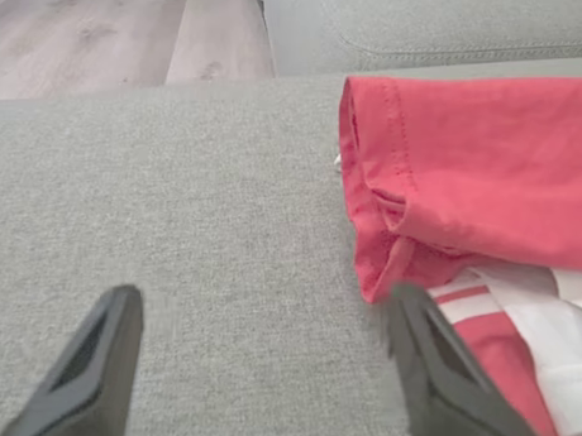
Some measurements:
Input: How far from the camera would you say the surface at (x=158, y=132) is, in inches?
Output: 13.4 inches
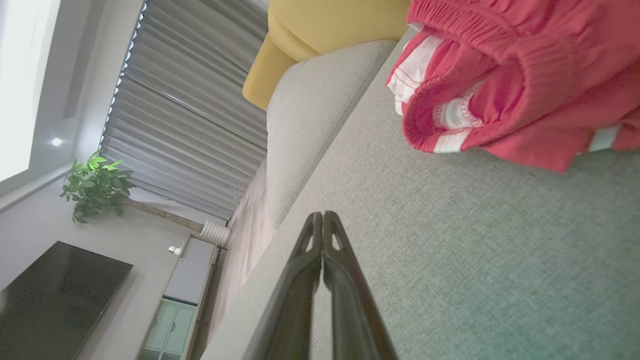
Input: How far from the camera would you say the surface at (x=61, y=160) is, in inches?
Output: 121.4 inches
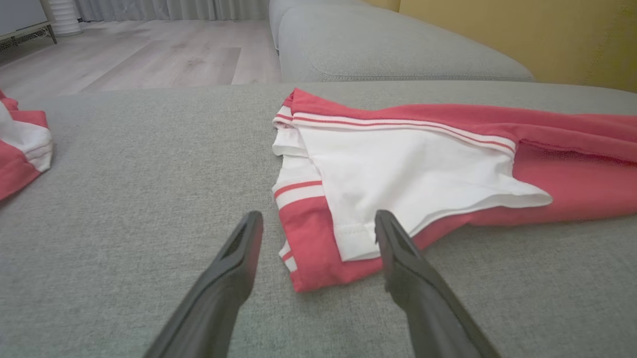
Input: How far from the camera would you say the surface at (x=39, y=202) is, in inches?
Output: 6.9 inches
